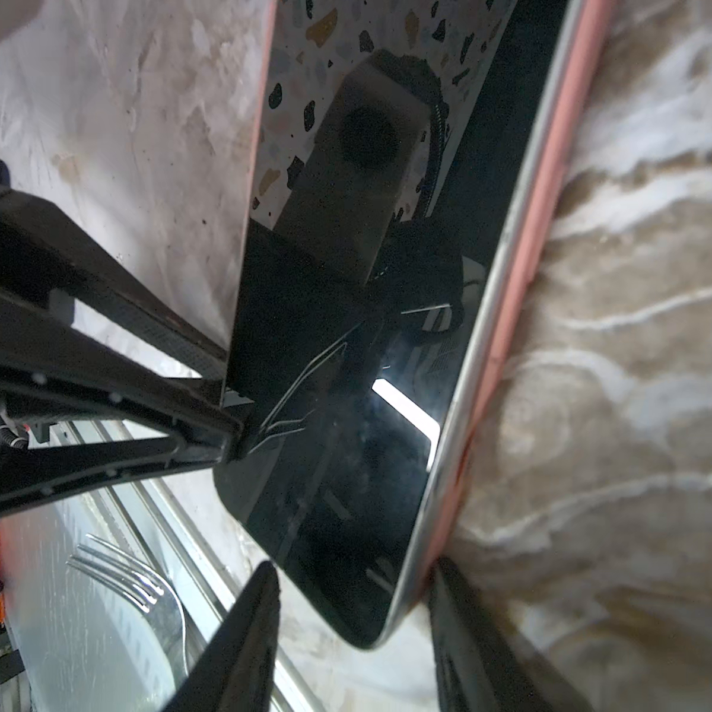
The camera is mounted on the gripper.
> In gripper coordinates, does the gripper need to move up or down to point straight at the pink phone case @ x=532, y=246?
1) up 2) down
1
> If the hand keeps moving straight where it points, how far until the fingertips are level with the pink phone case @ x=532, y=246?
0.009 m
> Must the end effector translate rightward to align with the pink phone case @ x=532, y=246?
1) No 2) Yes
2
